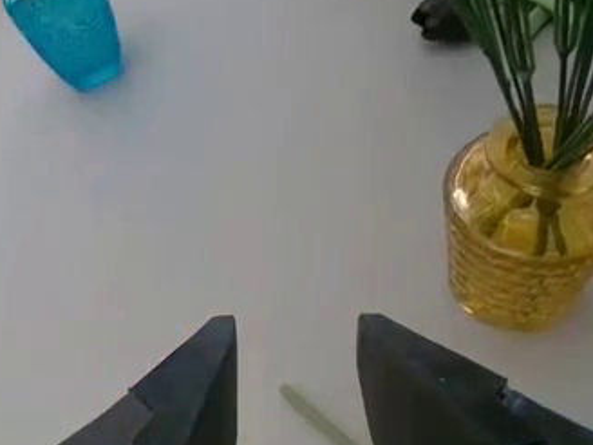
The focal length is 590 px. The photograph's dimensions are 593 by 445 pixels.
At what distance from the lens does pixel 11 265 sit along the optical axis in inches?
14.30

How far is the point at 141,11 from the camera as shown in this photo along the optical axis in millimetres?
503

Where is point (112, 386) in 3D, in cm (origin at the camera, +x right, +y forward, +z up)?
(-9.9, 30.4, -8.8)

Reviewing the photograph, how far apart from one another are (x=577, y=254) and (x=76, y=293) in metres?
0.266

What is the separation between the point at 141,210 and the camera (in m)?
0.376

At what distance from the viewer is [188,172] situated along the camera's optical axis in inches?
15.37

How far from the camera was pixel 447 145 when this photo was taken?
1.234 ft

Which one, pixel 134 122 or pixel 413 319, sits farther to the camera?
pixel 134 122

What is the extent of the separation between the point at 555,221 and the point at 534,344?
0.083 meters

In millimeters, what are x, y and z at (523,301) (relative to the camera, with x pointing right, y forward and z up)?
(101, 274, -36)

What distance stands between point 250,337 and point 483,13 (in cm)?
19.5

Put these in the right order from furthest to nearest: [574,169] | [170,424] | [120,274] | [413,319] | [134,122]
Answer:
[134,122]
[120,274]
[413,319]
[574,169]
[170,424]

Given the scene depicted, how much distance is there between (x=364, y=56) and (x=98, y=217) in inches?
8.63

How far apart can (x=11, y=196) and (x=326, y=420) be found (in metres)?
0.272

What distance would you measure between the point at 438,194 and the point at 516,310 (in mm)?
93

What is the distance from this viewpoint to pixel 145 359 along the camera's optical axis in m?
0.312

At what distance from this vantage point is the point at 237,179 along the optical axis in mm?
381

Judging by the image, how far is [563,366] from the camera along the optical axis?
0.287 m

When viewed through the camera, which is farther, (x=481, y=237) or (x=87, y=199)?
(x=87, y=199)

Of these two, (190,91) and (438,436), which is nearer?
(438,436)

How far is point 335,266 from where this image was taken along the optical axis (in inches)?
13.15

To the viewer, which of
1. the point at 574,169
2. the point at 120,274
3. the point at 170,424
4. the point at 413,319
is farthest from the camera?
the point at 120,274

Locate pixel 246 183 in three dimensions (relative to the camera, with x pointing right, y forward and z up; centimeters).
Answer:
(-3.3, 37.7, 2.5)
